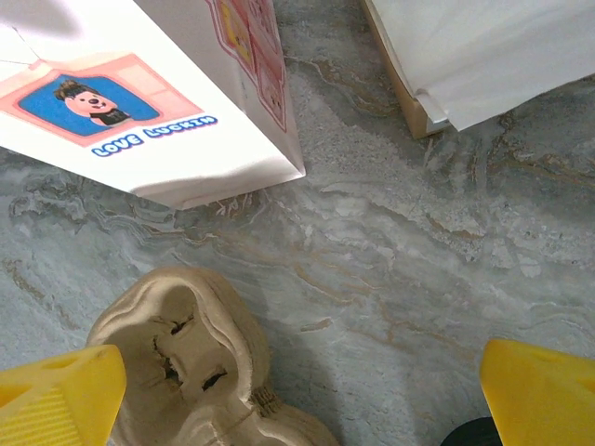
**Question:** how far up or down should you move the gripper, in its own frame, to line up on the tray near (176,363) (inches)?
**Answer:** 5.1 inches down.

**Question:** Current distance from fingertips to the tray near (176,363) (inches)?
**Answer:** Roughly 7.8 inches.

